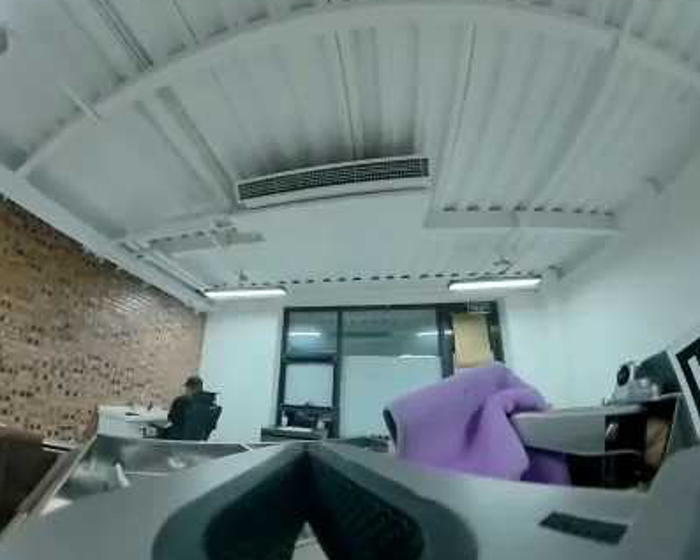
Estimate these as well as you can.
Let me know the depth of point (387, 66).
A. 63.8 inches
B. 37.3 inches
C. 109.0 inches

A

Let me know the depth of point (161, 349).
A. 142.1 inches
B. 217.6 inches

A

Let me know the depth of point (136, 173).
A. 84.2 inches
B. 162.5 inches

A

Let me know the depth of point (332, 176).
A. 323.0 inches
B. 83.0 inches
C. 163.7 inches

B

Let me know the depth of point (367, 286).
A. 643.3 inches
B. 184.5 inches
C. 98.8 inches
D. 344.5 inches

B

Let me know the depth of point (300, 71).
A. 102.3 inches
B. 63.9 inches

B

